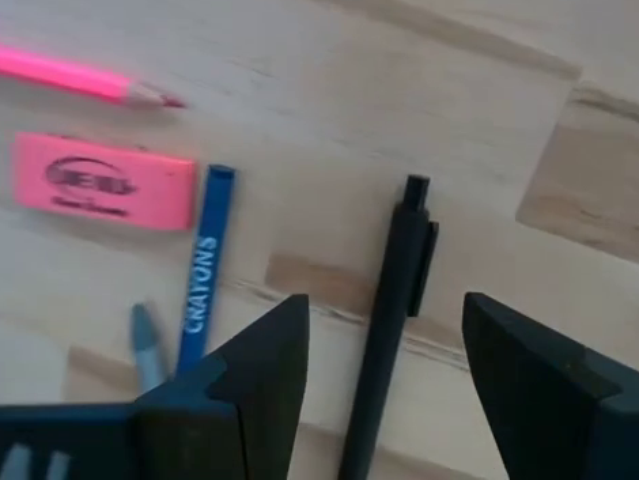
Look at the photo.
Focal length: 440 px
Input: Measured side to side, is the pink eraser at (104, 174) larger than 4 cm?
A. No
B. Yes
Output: A. No
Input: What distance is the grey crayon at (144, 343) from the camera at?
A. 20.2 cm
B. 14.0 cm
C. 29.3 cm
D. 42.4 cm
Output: B. 14.0 cm
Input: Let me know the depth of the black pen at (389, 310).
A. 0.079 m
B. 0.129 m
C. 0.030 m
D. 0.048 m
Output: B. 0.129 m
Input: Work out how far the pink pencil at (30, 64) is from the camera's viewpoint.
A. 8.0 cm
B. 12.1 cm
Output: B. 12.1 cm
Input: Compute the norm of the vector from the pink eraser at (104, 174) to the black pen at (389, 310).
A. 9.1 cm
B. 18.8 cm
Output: A. 9.1 cm
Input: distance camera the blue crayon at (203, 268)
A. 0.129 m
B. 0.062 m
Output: A. 0.129 m
